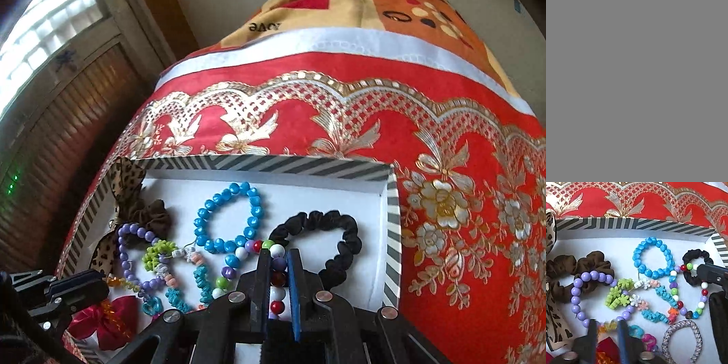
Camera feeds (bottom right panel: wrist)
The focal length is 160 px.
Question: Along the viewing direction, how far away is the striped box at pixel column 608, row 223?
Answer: 20.2 cm.

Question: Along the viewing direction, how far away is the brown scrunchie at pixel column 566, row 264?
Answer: 16.3 cm.

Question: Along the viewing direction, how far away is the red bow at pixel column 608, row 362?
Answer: 12.9 cm.

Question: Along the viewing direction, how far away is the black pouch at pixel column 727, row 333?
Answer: 17.0 cm.

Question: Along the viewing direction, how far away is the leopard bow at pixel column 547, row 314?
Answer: 13.0 cm.

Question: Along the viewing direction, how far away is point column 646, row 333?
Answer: 16.9 cm.

